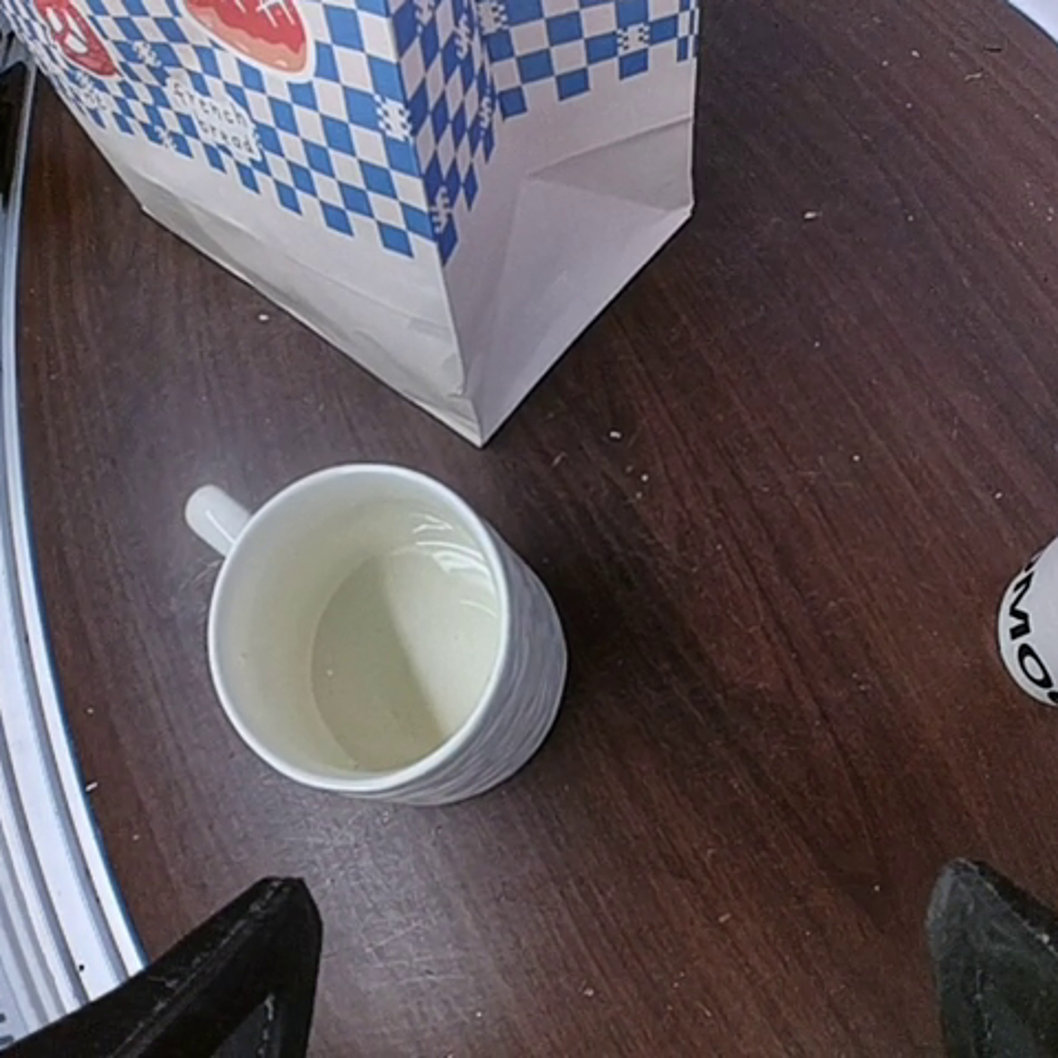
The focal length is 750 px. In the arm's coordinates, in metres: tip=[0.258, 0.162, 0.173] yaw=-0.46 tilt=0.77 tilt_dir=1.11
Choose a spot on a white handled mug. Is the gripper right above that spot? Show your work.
White handled mug: pixel (384, 640)
Going straight down, the gripper lands at: (626, 845)
Gap right in the picture ≈ -0.086 m
Gap up in the picture ≈ 0.073 m
Picture right, in the arm's axes = (cos(yaw), sin(yaw)) = (cos(-0.46), sin(-0.46)) = (0.896, -0.444)
Picture up, in the arm's axes = (-sin(yaw), cos(yaw)) = (0.444, 0.896)
Move = gap right × picture right + gap up × picture up = -0.086 × (0.896, -0.444) + 0.073 × (0.444, 0.896) = (-0.045, 0.104) m
Goal = tip + move = (0.258, 0.162) + (-0.045, 0.104) = (0.213, 0.266) m
Length of the move = √((-0.045)² + 0.104²) = 0.113 m
Lined up (within 0.02 m)? 0.113 ≥ 0.02, so no
